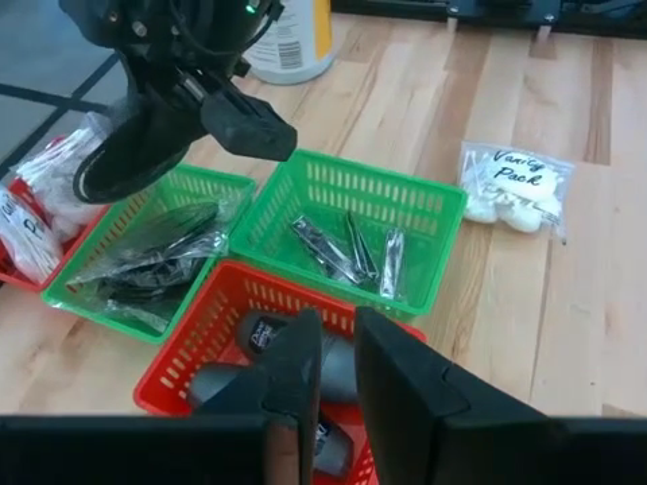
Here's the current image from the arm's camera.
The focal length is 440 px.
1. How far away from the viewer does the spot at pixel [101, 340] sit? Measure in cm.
About 34.6 cm
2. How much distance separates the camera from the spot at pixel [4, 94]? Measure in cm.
About 211.6 cm
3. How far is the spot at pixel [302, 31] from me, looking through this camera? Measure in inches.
About 18.7 in
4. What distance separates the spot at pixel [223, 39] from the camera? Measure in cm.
About 24.2 cm
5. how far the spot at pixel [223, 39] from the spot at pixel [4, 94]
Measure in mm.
About 2516 mm
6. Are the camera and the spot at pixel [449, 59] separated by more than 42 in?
Nope
